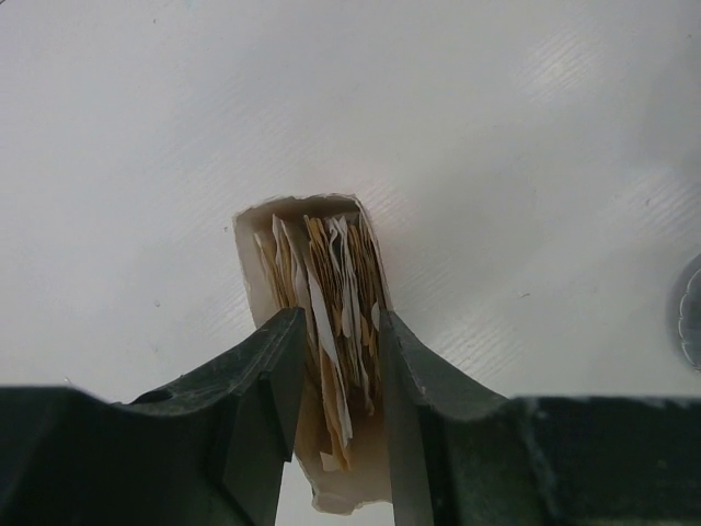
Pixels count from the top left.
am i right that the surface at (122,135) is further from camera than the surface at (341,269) Yep.
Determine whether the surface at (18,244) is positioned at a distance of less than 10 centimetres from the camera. Nope.
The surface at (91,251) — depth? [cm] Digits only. 31.4
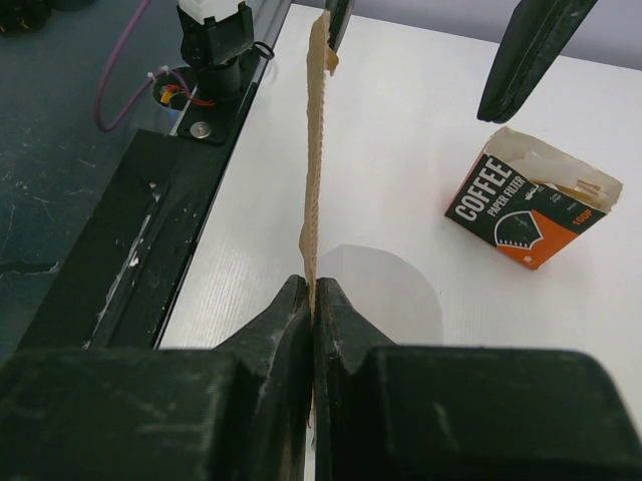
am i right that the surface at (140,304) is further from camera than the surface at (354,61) Nope.
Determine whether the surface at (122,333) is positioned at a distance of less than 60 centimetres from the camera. Yep.
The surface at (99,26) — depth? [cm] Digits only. 65.3
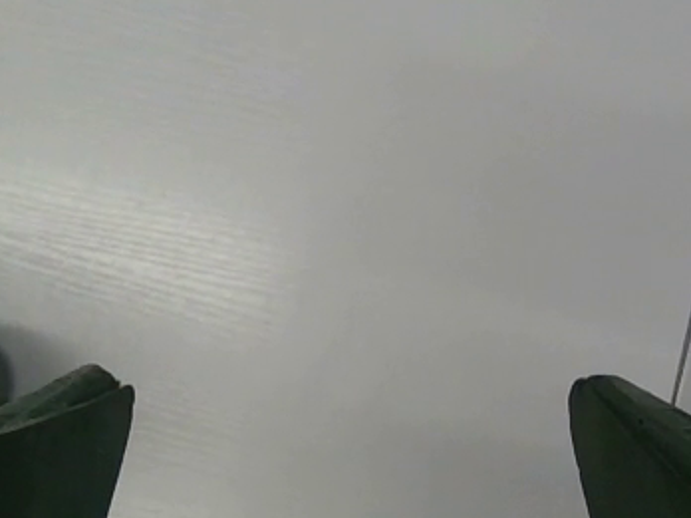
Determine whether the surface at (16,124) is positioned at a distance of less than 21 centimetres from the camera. Nope.
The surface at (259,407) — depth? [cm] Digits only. 38.6
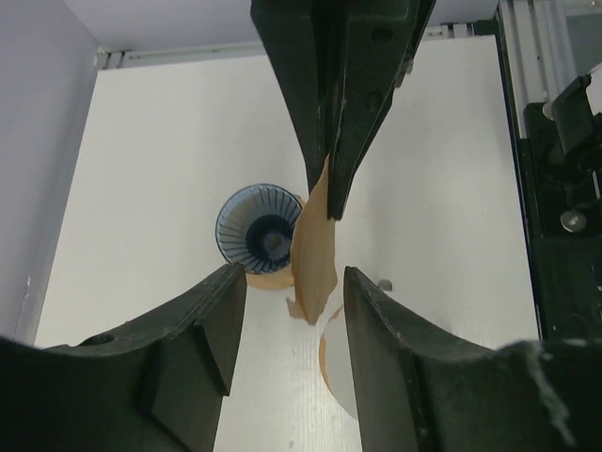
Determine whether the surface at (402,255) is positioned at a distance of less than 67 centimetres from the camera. Yep.
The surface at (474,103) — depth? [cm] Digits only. 54.5
